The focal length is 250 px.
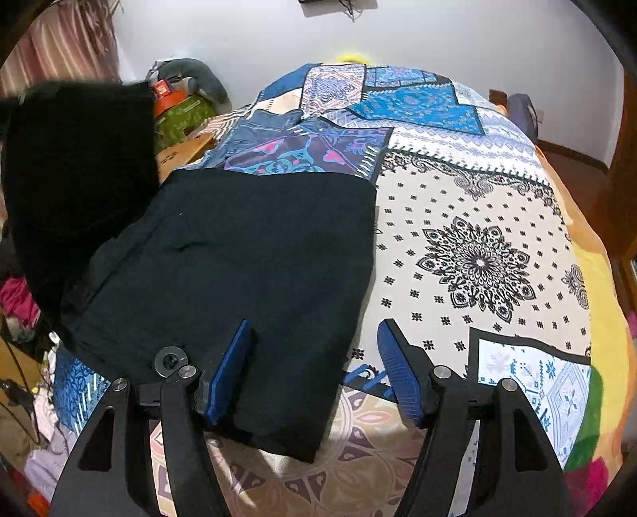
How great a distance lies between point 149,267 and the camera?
16.4 centimetres

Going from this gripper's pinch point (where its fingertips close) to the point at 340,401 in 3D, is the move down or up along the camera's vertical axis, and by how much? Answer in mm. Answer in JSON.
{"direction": "down", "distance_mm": 24}

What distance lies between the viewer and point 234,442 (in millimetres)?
83

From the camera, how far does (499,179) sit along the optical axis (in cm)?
20.9

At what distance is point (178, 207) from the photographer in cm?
20.8

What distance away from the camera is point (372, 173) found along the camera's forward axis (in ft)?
0.816

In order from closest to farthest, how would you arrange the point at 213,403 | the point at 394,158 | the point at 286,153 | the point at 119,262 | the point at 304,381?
the point at 213,403 < the point at 304,381 < the point at 119,262 < the point at 394,158 < the point at 286,153

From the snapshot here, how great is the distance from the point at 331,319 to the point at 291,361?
29 millimetres

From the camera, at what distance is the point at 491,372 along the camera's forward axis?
99 mm

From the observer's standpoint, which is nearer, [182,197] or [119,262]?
[119,262]

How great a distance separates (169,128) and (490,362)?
1738 millimetres

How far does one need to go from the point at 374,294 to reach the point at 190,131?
131.7 cm

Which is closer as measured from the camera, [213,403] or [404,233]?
[213,403]

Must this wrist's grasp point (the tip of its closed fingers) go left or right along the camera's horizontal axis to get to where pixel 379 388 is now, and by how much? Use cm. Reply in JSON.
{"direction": "right", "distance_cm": 3.0}

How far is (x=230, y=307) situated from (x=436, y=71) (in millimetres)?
1591

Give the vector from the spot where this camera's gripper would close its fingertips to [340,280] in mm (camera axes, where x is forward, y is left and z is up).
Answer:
(7, -15, 27)

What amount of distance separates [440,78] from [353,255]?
0.610 meters

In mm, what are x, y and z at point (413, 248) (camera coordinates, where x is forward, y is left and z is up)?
(177, -78, 12)

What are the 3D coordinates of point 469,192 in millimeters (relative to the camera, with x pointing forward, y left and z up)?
(212, -166, 76)

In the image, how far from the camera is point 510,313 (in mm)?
125

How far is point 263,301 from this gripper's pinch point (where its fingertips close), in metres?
0.032

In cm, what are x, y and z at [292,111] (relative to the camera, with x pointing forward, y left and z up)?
(48.8, 4.4, 35.2)

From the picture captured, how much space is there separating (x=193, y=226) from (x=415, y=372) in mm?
188

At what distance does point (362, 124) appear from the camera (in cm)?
33.4

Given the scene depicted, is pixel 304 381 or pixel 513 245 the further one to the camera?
pixel 513 245

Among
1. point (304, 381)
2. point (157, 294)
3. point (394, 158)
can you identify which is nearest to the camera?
point (304, 381)

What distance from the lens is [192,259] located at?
164 mm
